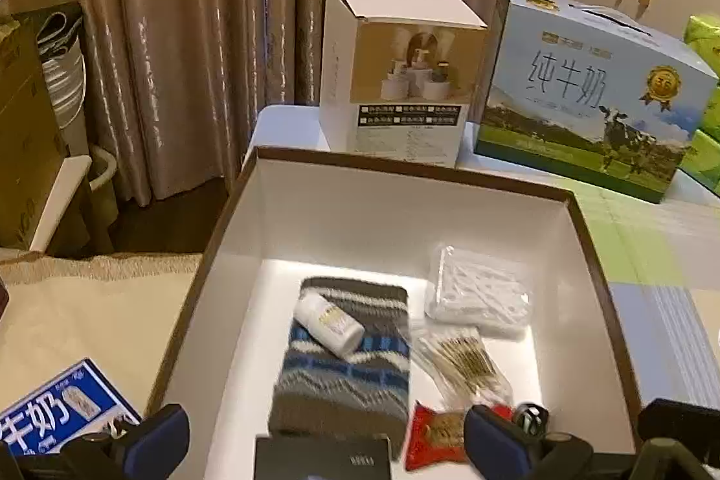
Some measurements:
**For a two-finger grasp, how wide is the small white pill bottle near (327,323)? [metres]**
~0.03 metres

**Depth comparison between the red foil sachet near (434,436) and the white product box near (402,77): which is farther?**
the white product box

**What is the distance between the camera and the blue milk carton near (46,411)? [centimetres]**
~49 centimetres

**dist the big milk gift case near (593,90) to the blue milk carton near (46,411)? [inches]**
~29 inches

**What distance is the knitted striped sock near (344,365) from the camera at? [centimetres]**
~33 centimetres

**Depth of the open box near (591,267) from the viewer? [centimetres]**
~28 centimetres

